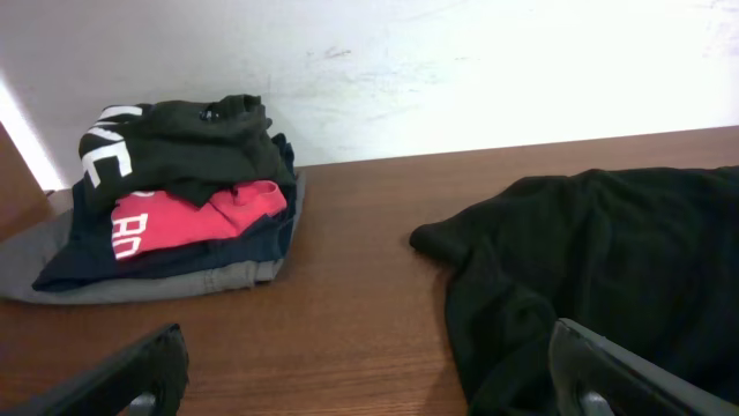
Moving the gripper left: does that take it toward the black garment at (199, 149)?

Yes.

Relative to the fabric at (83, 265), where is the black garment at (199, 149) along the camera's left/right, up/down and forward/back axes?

Right 0.104 m, up 0.115 m and forward 0.021 m.

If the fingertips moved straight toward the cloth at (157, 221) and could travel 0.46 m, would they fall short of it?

No.

